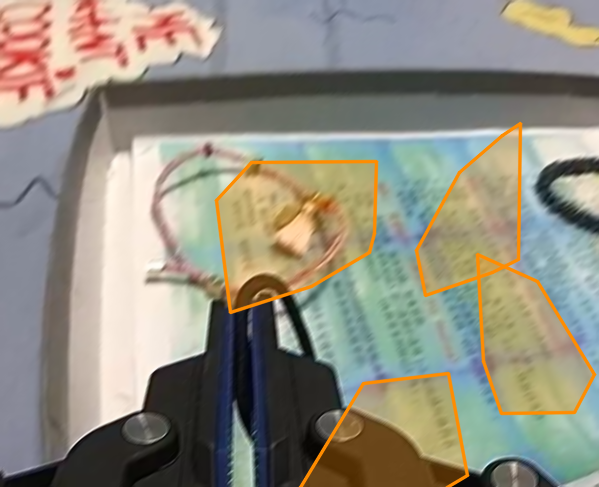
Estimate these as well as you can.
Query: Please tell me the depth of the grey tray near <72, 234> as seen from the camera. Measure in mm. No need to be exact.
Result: 171
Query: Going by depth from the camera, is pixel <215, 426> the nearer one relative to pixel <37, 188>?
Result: Yep.
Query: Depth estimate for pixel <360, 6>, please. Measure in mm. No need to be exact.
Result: 366
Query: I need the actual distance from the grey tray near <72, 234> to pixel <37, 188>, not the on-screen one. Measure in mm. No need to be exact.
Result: 52
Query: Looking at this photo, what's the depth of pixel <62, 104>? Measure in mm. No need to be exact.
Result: 246
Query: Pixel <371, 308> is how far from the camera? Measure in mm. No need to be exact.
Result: 198
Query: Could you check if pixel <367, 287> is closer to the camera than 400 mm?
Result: Yep.
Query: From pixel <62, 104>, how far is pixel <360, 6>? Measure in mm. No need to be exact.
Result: 221
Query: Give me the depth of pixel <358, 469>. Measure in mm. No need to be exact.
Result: 71
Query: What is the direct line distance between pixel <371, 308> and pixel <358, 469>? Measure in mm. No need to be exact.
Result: 128
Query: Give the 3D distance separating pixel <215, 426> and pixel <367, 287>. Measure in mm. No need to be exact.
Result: 129
